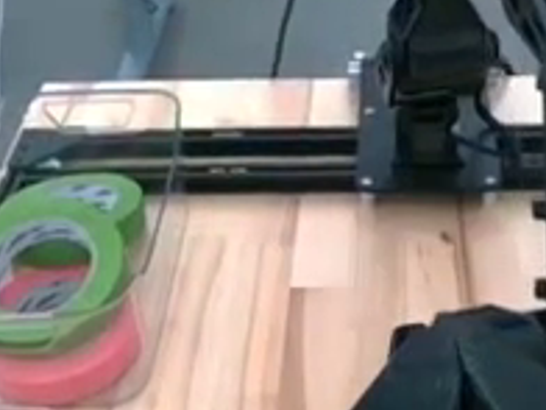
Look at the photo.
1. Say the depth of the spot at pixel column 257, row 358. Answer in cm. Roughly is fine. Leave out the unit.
67
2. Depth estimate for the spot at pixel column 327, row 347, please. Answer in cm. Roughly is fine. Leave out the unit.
67
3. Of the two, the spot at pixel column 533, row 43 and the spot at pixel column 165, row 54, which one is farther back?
spot at pixel column 165, row 54
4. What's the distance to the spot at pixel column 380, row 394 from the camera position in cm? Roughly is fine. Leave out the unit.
8
